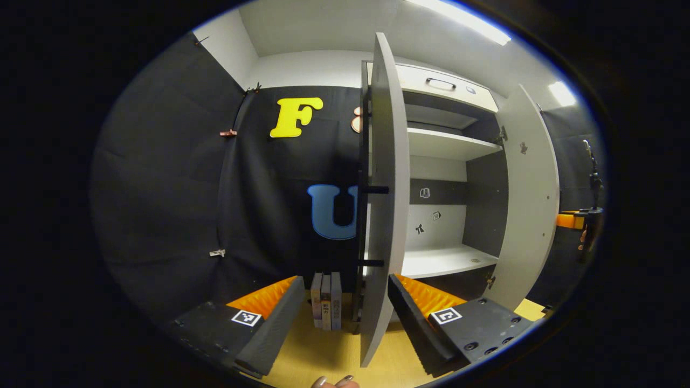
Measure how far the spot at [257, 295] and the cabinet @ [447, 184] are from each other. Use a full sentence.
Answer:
From the spot at [257, 295] to the cabinet @ [447, 184] it is 805 mm.
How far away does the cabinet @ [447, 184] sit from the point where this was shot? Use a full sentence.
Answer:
Seen from the camera, the cabinet @ [447, 184] lies at a depth of 681 mm.
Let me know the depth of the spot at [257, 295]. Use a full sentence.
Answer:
From where the picture was taken, the spot at [257, 295] is about 96 mm away.
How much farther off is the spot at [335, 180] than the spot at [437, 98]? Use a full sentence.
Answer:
Seen from the camera, the spot at [335, 180] lies further off than the spot at [437, 98] by about 453 mm.
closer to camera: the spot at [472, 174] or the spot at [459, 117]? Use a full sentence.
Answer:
Of the two, the spot at [472, 174] and the spot at [459, 117], the one nearest the camera is the spot at [459, 117].
